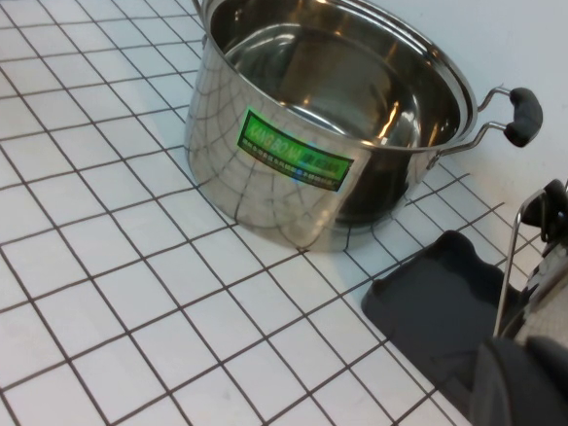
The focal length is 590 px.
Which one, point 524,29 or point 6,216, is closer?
point 6,216

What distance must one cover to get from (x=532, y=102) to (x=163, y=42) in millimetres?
382

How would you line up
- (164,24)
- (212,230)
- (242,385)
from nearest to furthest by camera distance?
(242,385) → (212,230) → (164,24)

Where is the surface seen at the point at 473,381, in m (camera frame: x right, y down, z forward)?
(0.143, 0.128, 0.448)

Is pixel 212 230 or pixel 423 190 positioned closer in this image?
pixel 212 230

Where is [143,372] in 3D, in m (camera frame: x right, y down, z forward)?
(-0.087, 0.099, 0.368)

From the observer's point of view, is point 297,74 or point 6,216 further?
point 297,74

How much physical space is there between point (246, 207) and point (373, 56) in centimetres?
21.8

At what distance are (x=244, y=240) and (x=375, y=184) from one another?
0.12m

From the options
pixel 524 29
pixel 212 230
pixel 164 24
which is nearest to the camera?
pixel 212 230

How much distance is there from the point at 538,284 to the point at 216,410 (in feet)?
0.71

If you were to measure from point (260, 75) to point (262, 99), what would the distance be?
0.653 feet

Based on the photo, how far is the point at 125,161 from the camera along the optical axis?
493mm

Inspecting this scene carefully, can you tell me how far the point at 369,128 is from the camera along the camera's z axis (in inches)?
23.17

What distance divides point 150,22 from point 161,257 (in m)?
0.33

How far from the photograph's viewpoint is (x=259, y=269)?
1.499 feet

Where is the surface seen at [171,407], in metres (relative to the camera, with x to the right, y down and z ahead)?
(-0.068, 0.118, 0.358)

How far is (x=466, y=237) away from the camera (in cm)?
53.5

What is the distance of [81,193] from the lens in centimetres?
45.3

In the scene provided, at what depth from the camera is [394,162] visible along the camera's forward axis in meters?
0.42

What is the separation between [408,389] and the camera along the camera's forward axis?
1.390 feet

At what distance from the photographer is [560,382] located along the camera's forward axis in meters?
0.10

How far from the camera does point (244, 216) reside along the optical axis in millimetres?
463
